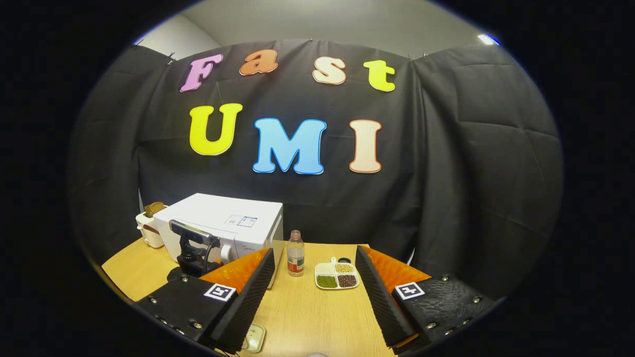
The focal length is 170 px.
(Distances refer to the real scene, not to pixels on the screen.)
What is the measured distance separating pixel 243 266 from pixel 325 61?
102.6 cm

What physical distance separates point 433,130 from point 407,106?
218 mm

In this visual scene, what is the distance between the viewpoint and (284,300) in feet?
1.214

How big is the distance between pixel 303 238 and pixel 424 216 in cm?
62.1

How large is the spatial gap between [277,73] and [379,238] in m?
1.147

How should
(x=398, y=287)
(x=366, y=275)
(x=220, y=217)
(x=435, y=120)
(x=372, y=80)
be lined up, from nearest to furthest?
(x=398, y=287)
(x=366, y=275)
(x=220, y=217)
(x=435, y=120)
(x=372, y=80)

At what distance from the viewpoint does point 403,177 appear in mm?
785

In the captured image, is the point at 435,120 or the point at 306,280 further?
the point at 435,120

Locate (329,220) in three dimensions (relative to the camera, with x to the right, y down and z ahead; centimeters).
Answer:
(6.1, 23.9, 80.4)

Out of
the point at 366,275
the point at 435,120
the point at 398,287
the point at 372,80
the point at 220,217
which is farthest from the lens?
the point at 372,80

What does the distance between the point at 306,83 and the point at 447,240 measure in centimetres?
111.7

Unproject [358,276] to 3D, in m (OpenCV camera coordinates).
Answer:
(0.149, 0.395, 0.485)

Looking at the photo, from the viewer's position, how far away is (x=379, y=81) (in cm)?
74.1

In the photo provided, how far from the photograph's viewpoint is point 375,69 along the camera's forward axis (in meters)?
0.733

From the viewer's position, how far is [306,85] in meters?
0.721

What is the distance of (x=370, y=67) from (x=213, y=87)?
2.959 feet

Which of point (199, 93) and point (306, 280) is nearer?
point (306, 280)

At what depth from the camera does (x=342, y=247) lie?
0.706 m

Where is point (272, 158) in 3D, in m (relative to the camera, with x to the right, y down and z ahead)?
(-0.210, -0.107, 0.755)

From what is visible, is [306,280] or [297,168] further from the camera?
[297,168]

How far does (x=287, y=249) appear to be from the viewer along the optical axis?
0.480 metres

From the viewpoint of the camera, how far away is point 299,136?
0.753 m

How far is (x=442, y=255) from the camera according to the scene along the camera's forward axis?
557 mm
